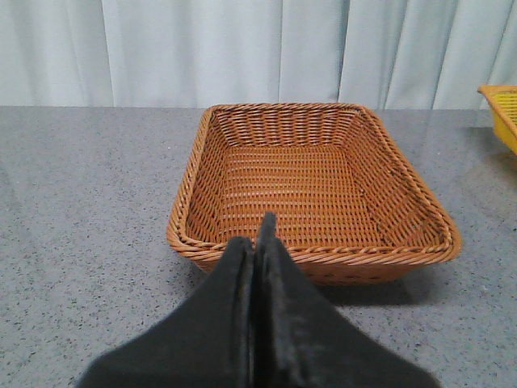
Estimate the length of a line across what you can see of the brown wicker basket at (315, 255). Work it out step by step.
Physical size ≈ 24.5 cm
Opposite edges: (177, 193), (432, 193)
Size in pixels = 432 − 177 = 255 px
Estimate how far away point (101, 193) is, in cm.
49.7
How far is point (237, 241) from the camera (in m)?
0.118
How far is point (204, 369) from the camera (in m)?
0.056
